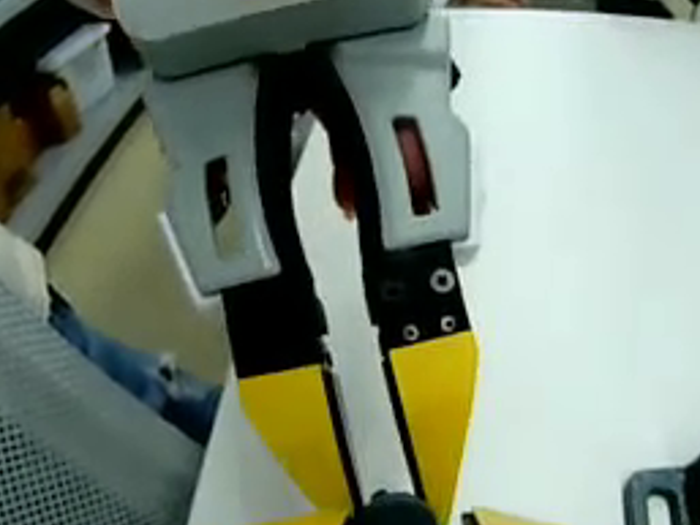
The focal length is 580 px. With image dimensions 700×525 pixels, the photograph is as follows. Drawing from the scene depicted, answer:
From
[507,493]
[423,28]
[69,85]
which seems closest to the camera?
[423,28]

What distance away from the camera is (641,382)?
0.812 feet

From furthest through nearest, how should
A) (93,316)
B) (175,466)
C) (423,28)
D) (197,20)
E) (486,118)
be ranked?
(93,316) > (486,118) > (175,466) > (423,28) > (197,20)

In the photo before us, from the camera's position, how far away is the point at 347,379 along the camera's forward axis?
274mm

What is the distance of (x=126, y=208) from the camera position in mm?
1621

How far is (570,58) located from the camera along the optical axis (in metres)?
0.477

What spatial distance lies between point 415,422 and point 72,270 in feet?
5.039

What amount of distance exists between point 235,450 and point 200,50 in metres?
0.185

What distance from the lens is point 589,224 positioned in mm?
326

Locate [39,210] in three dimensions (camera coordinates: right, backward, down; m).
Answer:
(-0.863, -1.434, -0.134)

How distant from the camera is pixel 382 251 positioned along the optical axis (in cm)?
13.7

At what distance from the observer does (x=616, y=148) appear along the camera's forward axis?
1.234 ft

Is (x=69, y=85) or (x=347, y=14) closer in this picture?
(x=347, y=14)

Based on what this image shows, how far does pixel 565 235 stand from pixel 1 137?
1522 mm

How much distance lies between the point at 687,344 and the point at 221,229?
23.9 cm

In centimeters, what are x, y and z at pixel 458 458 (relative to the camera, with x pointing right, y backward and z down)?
(2.5, -12.7, 4.6)

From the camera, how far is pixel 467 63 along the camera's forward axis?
48.3cm

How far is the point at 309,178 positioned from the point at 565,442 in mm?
241

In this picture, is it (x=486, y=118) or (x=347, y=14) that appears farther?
(x=486, y=118)

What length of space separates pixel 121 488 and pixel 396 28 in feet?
0.712

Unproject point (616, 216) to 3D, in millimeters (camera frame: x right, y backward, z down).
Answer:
(163, -327, -28)

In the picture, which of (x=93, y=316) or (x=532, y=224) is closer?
(x=532, y=224)

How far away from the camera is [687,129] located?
0.384 metres
